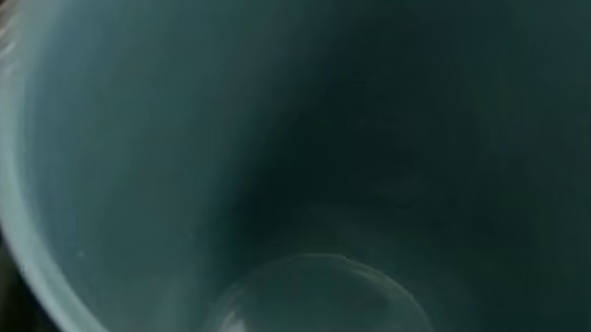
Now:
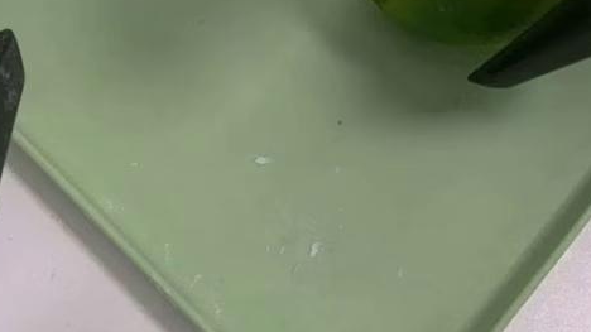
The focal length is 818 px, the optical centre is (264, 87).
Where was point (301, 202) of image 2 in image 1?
out of view
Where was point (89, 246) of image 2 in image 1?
out of view
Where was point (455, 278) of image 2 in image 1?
out of view
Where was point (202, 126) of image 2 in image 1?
out of view
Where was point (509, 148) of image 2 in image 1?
out of view
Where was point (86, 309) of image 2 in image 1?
out of view
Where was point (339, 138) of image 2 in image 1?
out of view
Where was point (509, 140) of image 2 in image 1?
out of view
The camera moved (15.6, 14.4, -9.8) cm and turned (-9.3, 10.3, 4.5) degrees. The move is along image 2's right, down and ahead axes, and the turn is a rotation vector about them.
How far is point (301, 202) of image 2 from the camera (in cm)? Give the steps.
Match in image 1: out of view, so can't triangulate
Depth ≈ 28.4 cm
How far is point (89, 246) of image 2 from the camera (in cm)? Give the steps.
Match in image 1: out of view, so can't triangulate
Depth ≈ 27.5 cm
